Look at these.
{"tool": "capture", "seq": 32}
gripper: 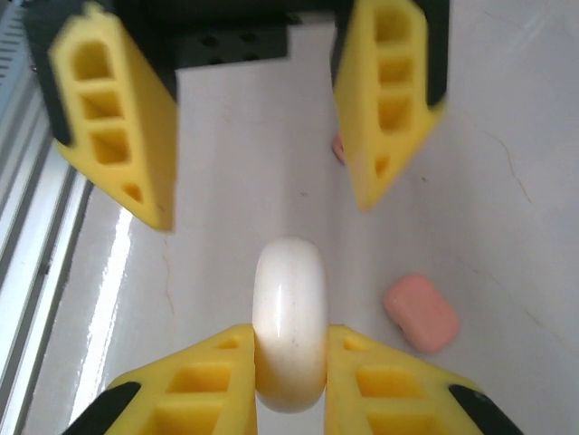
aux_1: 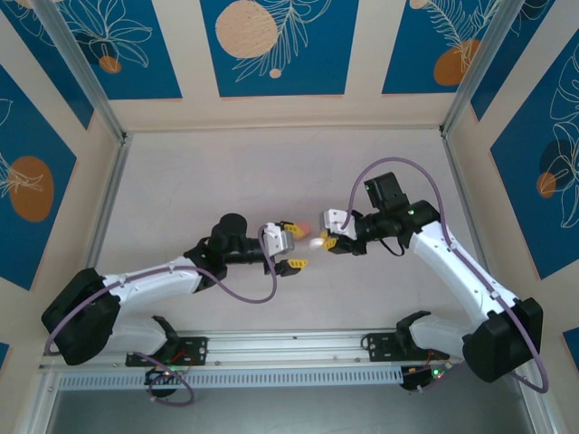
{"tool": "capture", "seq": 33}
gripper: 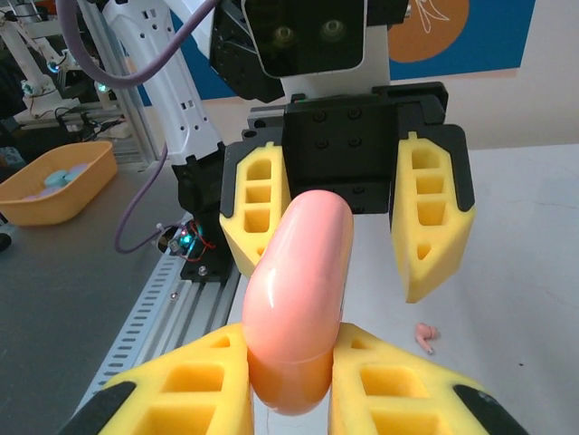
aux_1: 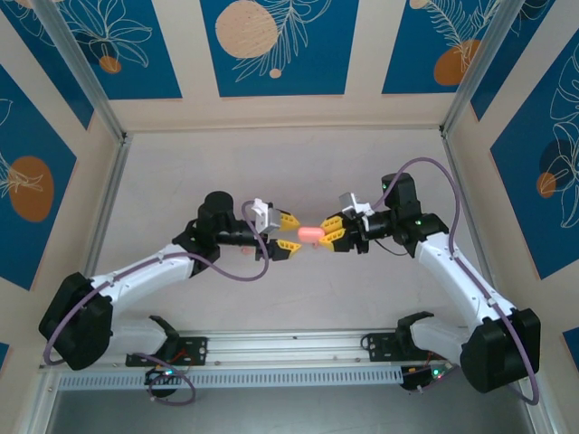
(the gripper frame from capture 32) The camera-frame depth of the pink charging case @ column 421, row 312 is 27.8 cm.
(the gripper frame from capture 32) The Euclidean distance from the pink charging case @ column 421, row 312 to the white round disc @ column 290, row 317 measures 22.8 cm.
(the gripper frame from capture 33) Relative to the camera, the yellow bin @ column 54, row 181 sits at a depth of 74.9 cm.
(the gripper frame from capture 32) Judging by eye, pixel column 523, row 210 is 35.3 cm from the camera.
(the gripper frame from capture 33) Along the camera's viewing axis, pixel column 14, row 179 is 70.5 cm out.
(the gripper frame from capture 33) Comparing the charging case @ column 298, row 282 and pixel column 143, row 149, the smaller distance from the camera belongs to the charging case @ column 298, row 282.
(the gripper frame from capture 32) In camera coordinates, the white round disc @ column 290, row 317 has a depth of 8.2 cm.
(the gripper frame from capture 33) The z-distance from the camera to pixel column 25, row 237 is 64.7 cm.
